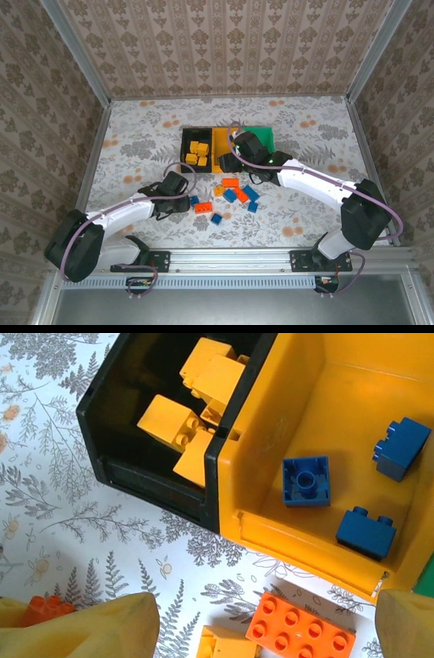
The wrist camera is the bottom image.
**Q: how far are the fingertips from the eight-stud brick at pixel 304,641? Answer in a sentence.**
Distance from the claw tips to the eight-stud brick at pixel 304,641 is estimated at 131 mm.

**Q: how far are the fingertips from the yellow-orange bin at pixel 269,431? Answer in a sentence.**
Distance from the claw tips to the yellow-orange bin at pixel 269,431 is estimated at 141 mm.

